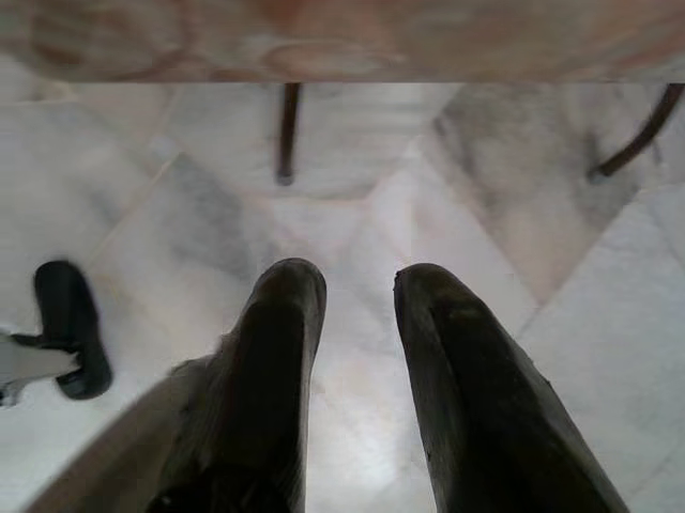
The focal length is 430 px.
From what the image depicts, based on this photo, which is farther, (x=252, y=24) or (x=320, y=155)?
(x=320, y=155)

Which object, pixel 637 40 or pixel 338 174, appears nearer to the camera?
pixel 637 40

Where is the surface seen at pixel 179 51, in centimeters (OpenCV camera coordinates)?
(-11.2, -13.8, 30.1)

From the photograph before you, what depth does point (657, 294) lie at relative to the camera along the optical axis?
682 mm

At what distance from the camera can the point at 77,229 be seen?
0.616 metres

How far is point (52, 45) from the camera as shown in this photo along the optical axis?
11.27 inches

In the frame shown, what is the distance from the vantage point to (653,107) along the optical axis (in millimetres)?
657

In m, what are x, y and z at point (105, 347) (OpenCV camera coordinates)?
(-0.339, 0.143, 0.626)

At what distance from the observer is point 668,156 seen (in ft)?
2.183

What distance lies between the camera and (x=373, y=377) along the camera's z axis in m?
0.658

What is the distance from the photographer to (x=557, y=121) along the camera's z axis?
655mm

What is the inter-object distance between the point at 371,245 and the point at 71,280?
1.401ft

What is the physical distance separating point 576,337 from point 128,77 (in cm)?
69.1

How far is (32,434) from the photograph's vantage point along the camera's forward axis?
0.624 m

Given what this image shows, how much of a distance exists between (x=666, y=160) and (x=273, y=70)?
0.647m

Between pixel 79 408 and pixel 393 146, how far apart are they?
1.958ft

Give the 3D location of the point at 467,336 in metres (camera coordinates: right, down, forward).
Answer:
(0.019, 0.013, 0.066)

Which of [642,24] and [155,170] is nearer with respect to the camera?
[642,24]

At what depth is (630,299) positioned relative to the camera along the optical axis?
67.9 cm

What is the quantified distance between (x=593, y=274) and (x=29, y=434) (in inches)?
34.43

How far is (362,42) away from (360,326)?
44.1 centimetres
